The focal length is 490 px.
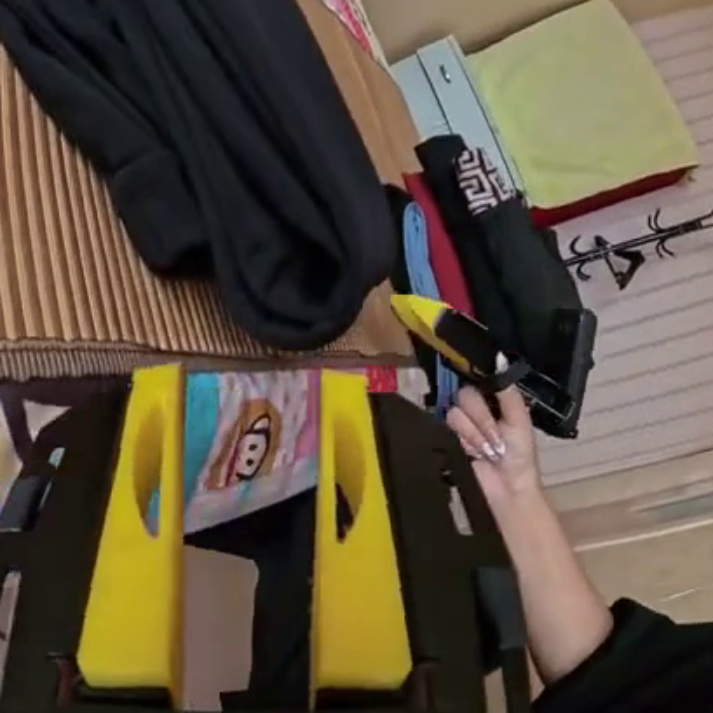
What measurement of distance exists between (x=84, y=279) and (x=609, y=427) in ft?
9.825

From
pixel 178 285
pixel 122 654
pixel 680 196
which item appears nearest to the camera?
pixel 122 654

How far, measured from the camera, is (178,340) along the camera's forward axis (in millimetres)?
261

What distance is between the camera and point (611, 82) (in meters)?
2.199

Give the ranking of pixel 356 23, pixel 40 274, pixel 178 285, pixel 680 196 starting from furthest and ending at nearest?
pixel 680 196 → pixel 356 23 → pixel 178 285 → pixel 40 274

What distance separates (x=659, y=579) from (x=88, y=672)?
1.726 metres

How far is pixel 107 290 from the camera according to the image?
22.0 centimetres

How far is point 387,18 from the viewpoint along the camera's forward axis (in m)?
2.156

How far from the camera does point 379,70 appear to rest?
4.133ft

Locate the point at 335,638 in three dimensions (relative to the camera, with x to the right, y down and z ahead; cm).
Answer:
(-0.2, 4.1, 6.5)

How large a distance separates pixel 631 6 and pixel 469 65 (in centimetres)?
115.9

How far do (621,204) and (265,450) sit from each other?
2.736 m

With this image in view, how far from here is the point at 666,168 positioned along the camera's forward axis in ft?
7.073

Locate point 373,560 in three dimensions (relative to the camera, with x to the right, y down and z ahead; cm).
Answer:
(0.4, 3.3, 7.7)

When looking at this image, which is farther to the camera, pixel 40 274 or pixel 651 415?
pixel 651 415

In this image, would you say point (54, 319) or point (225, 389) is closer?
point (54, 319)

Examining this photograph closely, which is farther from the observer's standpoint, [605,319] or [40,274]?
[605,319]

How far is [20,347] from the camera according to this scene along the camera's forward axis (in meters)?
0.168

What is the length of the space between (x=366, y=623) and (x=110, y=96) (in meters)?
0.261

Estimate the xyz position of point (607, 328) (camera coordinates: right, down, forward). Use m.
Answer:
(1.396, -0.163, 2.583)

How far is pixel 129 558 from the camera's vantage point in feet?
0.225

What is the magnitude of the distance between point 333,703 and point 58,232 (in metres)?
0.225

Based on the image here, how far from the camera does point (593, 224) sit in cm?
250.6
